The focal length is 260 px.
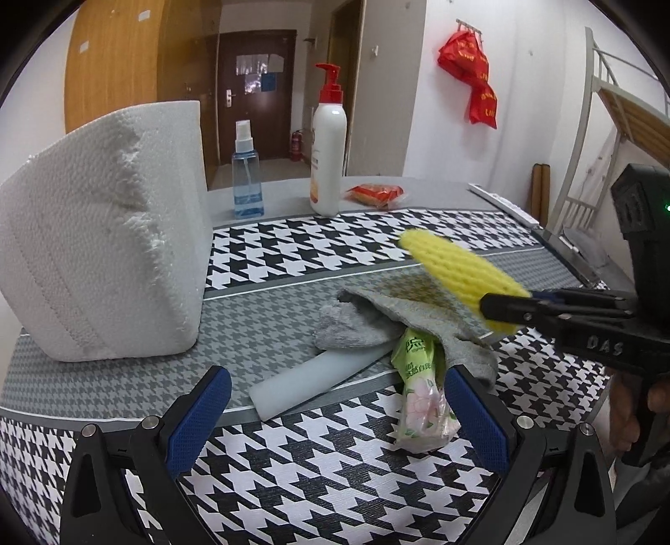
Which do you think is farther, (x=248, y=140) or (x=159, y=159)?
(x=248, y=140)

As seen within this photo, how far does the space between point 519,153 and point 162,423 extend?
225.5cm

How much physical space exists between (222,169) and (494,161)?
3114 mm

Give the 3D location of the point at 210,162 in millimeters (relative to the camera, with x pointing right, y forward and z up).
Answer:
(-1431, 2410, 1461)

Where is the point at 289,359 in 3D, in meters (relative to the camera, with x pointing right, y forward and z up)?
(-0.032, 0.169, -0.046)

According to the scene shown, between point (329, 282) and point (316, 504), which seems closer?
point (316, 504)

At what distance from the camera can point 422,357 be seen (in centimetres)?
13.6

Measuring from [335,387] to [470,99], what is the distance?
1.675m

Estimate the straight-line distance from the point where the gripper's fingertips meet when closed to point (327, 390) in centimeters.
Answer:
3.6

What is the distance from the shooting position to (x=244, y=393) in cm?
14.6

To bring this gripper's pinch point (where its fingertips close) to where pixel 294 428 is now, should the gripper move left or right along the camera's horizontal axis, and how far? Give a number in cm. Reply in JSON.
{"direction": "left", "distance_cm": 2.5}

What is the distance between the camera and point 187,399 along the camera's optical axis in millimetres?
78

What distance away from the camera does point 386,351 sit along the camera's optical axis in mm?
171

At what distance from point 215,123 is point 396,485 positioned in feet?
12.643

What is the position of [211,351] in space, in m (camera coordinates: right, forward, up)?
(-0.090, 0.166, -0.043)

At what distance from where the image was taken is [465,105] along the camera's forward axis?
1068 millimetres

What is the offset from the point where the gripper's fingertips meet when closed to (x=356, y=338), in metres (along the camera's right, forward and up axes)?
(0.013, 0.029, 0.006)

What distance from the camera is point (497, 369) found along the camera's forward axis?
6.04 inches

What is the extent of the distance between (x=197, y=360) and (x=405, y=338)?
0.470 ft

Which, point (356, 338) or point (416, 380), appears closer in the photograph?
point (416, 380)

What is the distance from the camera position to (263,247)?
0.874 ft

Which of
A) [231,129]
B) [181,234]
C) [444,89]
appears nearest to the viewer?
[181,234]

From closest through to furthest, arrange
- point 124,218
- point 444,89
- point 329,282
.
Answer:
point 124,218 → point 329,282 → point 444,89

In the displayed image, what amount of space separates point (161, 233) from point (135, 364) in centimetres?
10.8

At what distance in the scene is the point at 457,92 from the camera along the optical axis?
100.4 cm

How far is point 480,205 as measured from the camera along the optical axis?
44.8cm

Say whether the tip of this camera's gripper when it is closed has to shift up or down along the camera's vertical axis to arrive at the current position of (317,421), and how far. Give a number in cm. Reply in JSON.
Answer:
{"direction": "down", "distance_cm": 4.1}
